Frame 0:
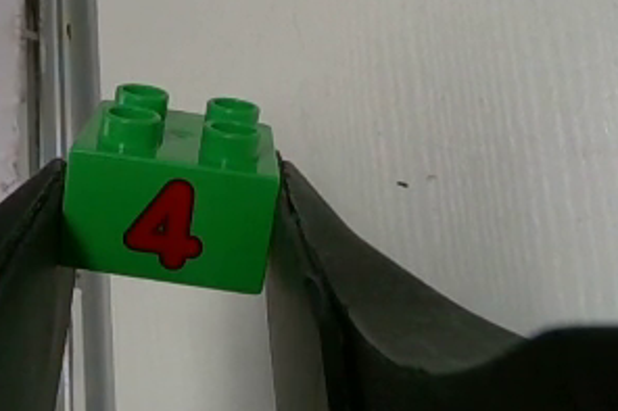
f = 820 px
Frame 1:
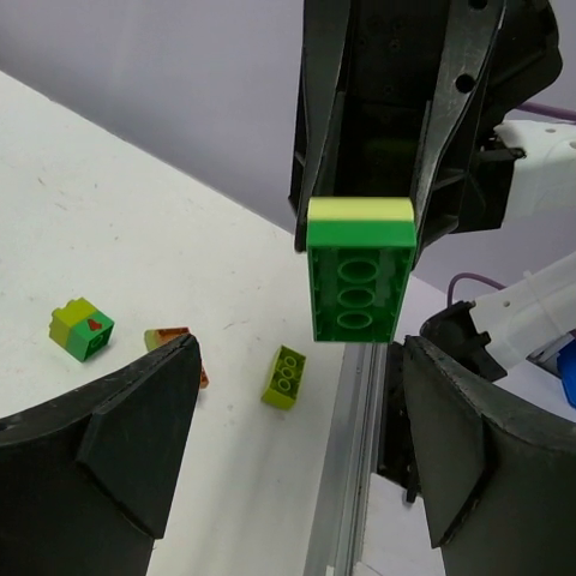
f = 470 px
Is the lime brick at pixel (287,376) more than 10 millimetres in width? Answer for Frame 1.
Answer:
yes
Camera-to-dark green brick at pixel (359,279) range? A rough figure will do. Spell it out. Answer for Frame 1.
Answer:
one hundred fifty-two millimetres
